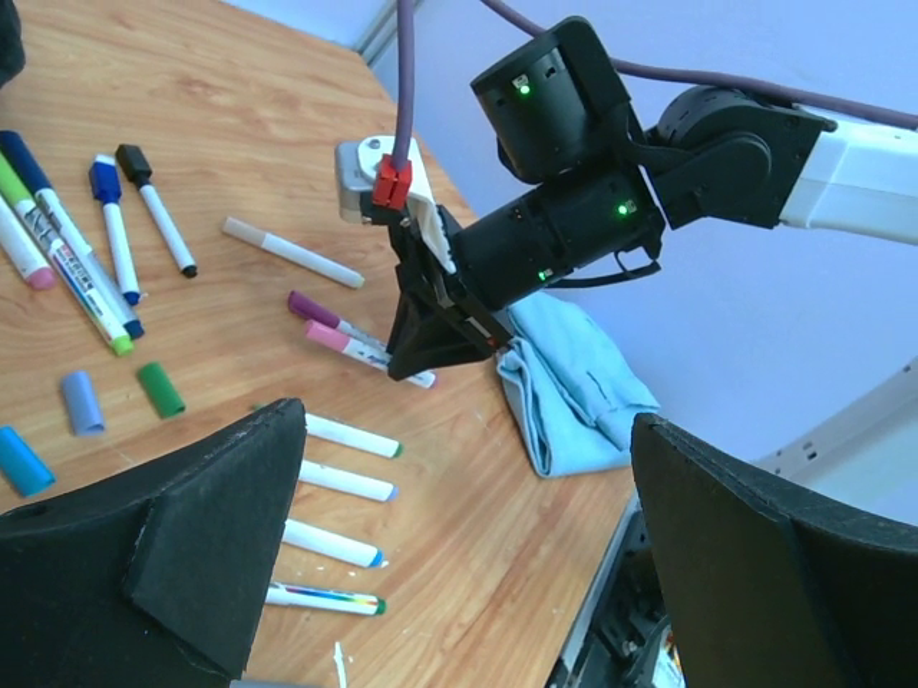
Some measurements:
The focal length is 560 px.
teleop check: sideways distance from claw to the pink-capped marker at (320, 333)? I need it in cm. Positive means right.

-10.4

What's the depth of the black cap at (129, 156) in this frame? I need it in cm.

36.9

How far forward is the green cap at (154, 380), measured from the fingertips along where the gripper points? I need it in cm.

9.4

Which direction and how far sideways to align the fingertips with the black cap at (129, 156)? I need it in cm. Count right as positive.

-23.0

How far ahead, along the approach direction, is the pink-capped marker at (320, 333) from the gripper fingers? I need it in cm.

17.0

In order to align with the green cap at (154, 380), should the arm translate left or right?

left

